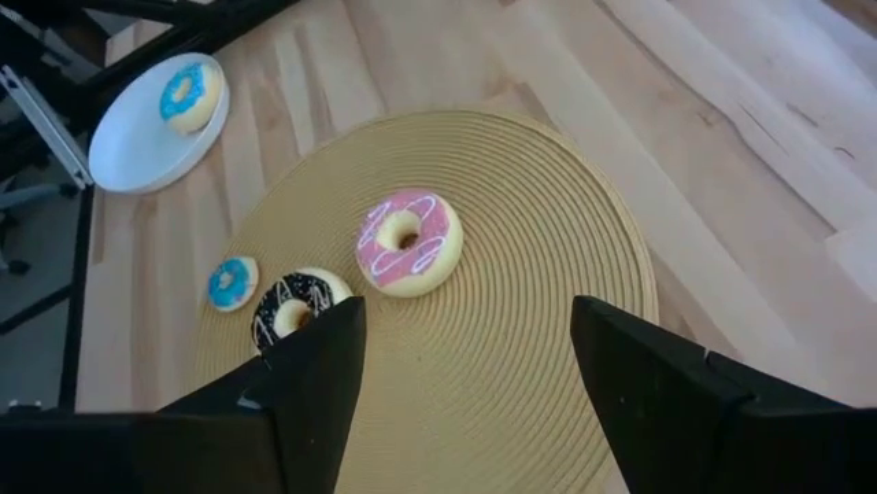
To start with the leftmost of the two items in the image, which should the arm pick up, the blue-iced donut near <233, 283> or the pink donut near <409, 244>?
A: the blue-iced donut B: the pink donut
A

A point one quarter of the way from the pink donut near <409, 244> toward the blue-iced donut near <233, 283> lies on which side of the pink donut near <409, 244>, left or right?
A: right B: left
B

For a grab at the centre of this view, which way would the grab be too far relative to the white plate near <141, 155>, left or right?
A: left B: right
B

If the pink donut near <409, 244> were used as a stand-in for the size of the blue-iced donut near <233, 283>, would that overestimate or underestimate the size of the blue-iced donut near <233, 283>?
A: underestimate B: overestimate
B

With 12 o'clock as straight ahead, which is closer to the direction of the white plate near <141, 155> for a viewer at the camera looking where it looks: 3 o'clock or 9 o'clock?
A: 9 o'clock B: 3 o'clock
A

